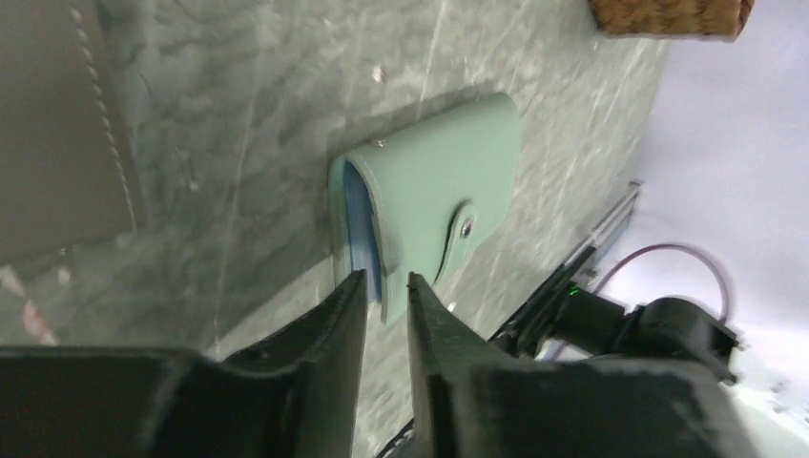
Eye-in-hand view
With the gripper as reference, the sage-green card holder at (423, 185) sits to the right.
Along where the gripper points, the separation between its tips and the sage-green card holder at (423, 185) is 33 millimetres.
